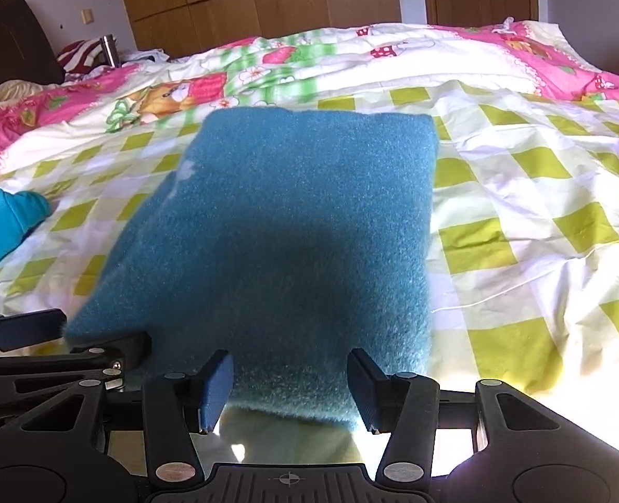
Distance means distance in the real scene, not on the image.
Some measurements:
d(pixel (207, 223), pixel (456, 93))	0.409 metres
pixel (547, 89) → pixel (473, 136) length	0.284 metres
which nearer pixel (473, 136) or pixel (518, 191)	pixel (518, 191)
